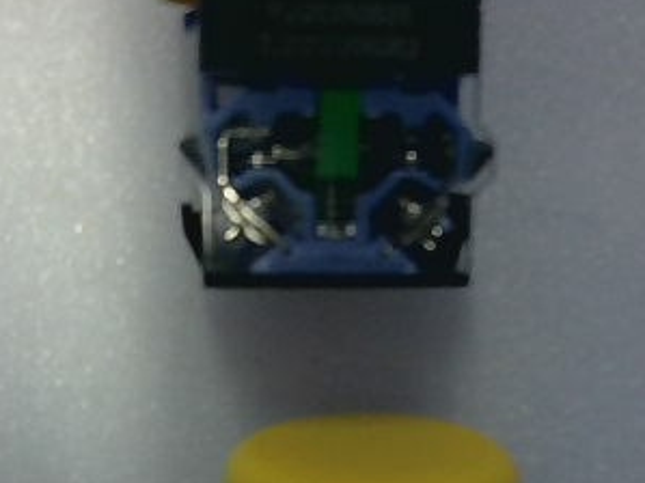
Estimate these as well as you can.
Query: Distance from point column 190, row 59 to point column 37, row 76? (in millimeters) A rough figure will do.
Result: approx 22 millimeters
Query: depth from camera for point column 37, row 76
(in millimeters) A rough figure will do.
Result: Depth: 144 millimeters.
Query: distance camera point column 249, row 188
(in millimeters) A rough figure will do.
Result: It's roughly 120 millimeters from the lens.
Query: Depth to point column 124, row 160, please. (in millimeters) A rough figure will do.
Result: The depth is 145 millimeters.
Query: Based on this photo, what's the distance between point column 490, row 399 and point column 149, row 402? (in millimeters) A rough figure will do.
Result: ~52 millimeters
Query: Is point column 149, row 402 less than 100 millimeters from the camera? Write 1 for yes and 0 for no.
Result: 0
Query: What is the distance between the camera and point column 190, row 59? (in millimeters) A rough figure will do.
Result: The depth is 145 millimeters.
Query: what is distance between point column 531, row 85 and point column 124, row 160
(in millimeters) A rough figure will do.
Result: They're about 60 millimeters apart.
